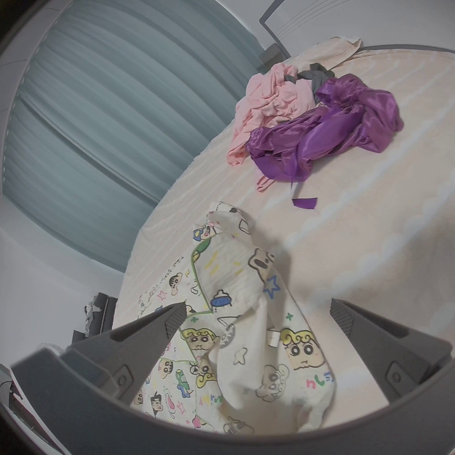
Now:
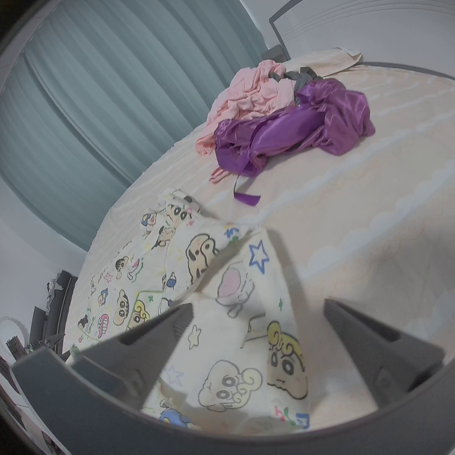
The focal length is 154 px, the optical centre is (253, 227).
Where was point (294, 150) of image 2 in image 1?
[336, 152]
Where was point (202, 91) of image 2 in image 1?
[211, 104]
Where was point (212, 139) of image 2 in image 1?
[241, 148]
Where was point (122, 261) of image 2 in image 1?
[175, 278]
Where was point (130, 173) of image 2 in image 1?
[154, 193]
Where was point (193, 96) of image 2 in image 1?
[202, 110]
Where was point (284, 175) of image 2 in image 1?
[334, 177]
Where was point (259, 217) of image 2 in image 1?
[322, 219]
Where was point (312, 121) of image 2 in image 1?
[349, 122]
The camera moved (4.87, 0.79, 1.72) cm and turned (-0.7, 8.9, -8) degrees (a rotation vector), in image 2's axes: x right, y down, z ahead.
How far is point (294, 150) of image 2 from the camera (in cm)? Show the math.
Match in image 1: (336, 152)
Lens distortion: too large to triangulate
Estimated depth ~ 19.3 cm
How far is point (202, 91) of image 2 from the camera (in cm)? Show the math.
Match in image 1: (211, 104)
Lens distortion: too large to triangulate
Estimated depth ~ 94.5 cm
